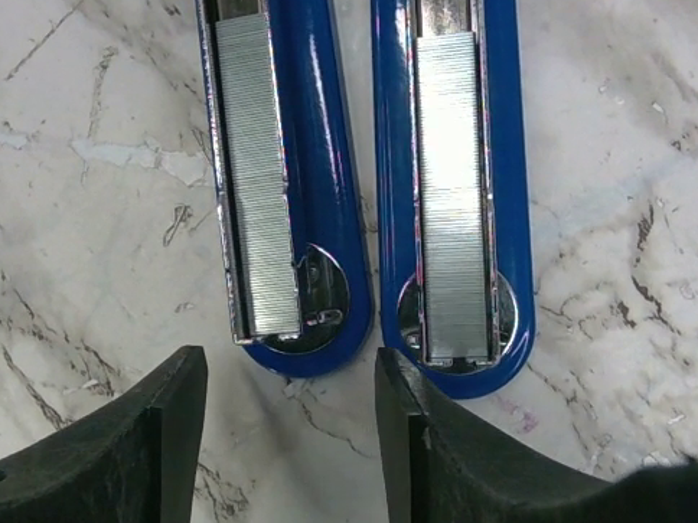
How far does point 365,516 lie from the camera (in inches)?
6.50

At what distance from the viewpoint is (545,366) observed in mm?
156

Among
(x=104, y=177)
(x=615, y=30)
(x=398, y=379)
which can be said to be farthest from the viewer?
(x=104, y=177)

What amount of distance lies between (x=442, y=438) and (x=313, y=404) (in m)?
0.081

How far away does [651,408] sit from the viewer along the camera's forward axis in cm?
15.3

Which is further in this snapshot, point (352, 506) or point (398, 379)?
point (352, 506)

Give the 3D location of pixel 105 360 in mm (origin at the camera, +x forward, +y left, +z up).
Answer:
(175, 70, -29)

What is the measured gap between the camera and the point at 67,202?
175 mm

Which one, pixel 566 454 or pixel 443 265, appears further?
pixel 566 454

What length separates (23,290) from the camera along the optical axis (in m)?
0.178

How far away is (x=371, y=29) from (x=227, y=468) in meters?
0.123

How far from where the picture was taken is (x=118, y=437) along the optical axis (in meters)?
0.086

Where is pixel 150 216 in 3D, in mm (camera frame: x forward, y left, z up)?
(171, 55, 12)

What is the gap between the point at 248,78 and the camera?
0.447 feet

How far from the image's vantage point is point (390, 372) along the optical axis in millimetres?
129

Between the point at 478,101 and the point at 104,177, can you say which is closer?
the point at 478,101

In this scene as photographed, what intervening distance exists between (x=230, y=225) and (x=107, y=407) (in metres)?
0.051

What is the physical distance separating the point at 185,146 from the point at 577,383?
0.118 metres

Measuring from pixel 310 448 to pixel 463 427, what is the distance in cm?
8.1

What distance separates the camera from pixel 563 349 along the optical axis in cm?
15.6

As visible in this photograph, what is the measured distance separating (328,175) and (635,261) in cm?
7.7

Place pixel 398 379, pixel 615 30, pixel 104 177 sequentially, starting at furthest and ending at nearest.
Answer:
pixel 104 177, pixel 615 30, pixel 398 379

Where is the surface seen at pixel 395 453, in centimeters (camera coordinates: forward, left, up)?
(11.8, -0.9, -3.6)
